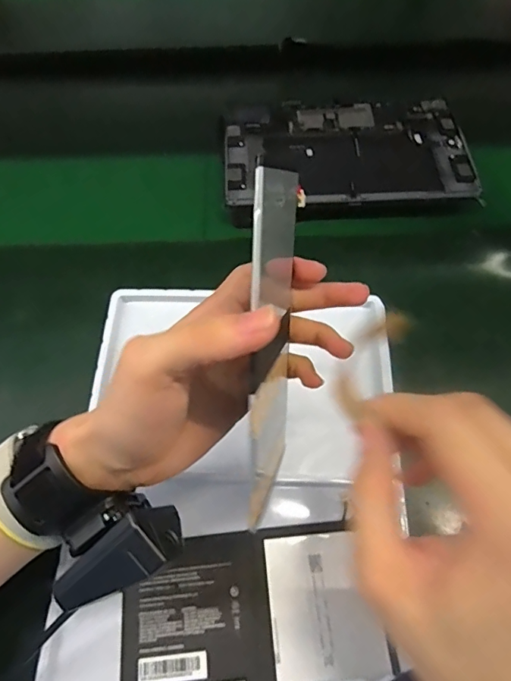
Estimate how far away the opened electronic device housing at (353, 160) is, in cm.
48.7
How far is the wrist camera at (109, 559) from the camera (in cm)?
23.3
